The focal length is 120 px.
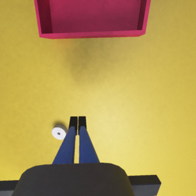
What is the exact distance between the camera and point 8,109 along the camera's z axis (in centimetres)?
21.9

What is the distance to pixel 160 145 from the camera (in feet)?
0.696

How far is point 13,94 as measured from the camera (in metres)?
0.203

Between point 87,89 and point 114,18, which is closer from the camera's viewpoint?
point 114,18

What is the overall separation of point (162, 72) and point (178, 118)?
7.8cm

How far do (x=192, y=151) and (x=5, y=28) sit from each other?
35.2cm

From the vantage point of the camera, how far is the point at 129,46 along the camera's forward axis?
0.515ft

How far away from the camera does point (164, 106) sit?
0.603ft

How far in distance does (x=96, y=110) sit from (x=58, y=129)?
80mm

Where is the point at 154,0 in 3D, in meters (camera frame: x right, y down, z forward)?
(0.061, -0.108, 0.137)

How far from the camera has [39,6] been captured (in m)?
0.122

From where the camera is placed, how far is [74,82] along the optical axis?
0.183 meters

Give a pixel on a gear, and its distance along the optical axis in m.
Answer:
(59, 131), 0.212 m

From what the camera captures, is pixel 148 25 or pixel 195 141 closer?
pixel 148 25

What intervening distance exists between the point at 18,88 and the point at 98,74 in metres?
0.149

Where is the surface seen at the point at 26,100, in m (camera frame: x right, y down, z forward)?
(-0.134, 0.006, 0.206)

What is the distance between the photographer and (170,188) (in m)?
0.250
